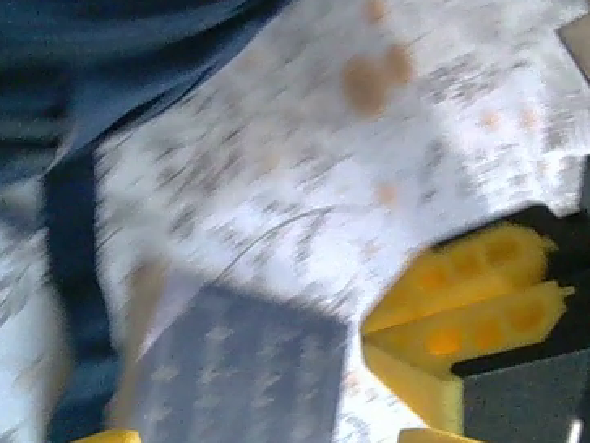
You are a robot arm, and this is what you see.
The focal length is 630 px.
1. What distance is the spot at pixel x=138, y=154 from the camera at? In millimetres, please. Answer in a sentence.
Along the camera's viewing axis, the spot at pixel x=138, y=154 is 289 mm out.
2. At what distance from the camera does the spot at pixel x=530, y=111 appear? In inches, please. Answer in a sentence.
The spot at pixel x=530, y=111 sits 20.7 in from the camera.
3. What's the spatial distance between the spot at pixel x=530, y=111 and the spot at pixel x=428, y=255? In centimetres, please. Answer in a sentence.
The spot at pixel x=530, y=111 and the spot at pixel x=428, y=255 are 36.6 cm apart.
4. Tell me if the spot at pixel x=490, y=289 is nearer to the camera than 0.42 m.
Yes.
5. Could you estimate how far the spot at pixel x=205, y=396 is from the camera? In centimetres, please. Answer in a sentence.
Measured from the camera, the spot at pixel x=205, y=396 is 28.9 cm away.
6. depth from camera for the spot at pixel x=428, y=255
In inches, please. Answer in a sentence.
The camera is separated from the spot at pixel x=428, y=255 by 8.2 in.
